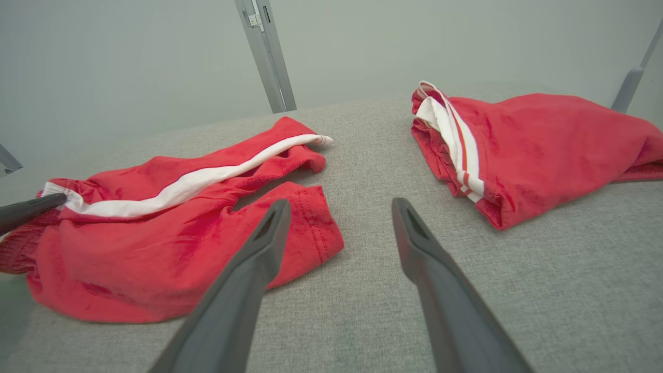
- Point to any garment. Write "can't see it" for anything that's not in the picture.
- (171,232)
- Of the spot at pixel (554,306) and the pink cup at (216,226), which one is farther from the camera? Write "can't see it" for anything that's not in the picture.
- can't see it
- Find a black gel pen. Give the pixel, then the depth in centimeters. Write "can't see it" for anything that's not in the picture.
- can't see it
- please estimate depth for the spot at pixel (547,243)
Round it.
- 17 cm
